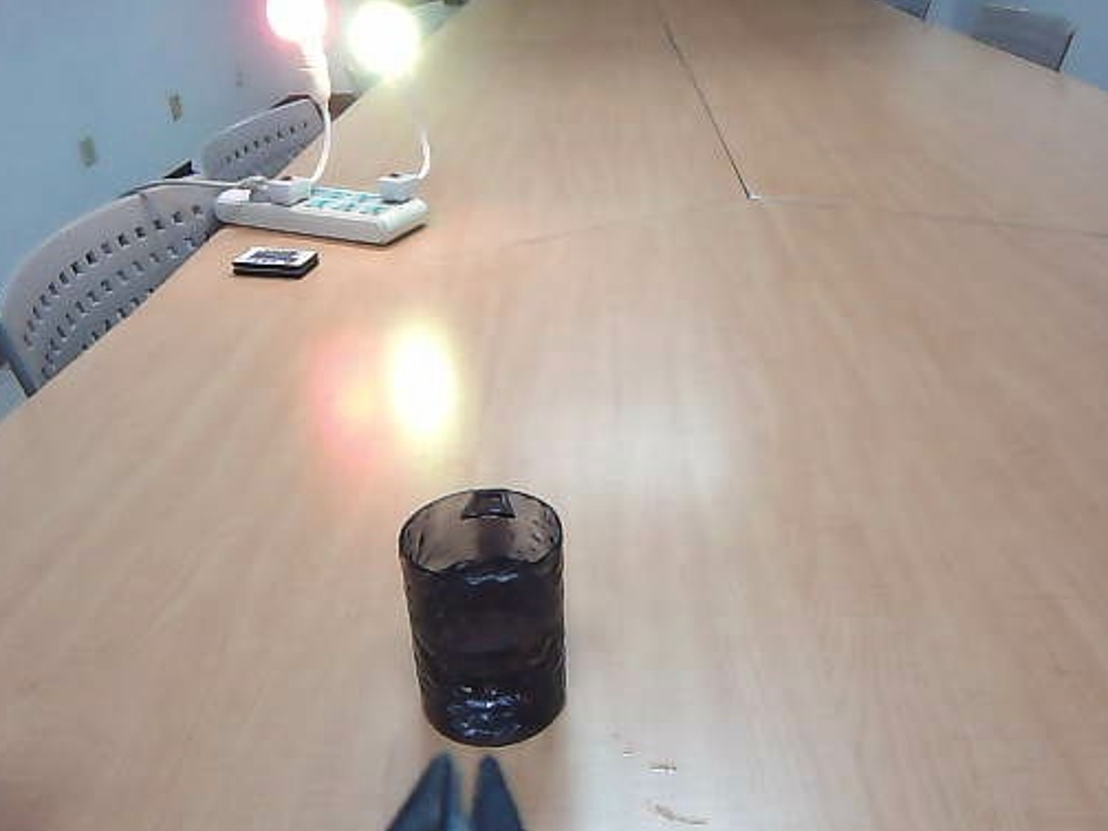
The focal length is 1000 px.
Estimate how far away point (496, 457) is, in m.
0.732
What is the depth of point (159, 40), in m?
4.182
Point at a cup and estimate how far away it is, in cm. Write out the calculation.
Location: (485, 616)
Endpoints: (477, 490), (490, 745)
Apparent span = sqrt((490 - 477)^2 + (745 - 490)^2) = 255 px
Real span: about 12.1 cm
Distance = focal length * real span / apparent span = 1000 * 12.1 / 255 = 47.5 cm
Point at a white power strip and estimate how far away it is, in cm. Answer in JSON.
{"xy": [320, 206], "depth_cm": 126.4}
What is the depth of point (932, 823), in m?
0.427
